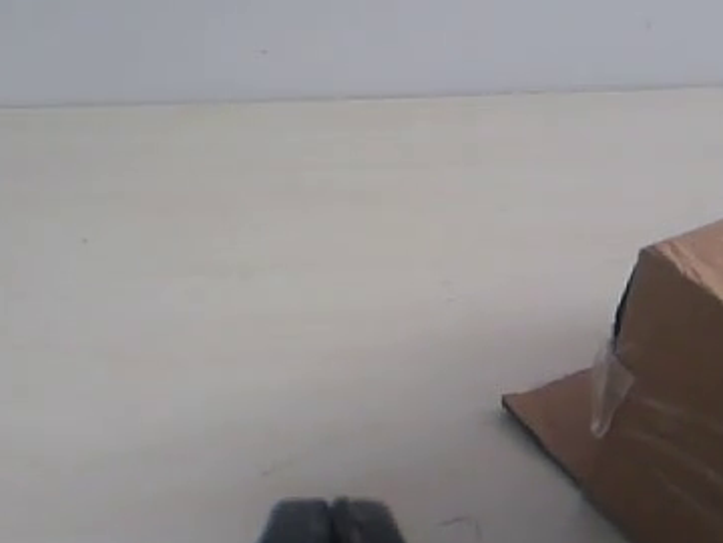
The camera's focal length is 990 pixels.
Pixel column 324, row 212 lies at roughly 539mm from the camera.
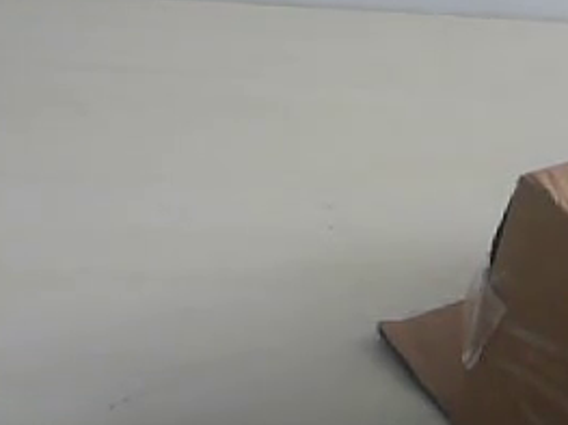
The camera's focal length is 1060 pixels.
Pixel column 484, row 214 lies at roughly 483mm from the camera.
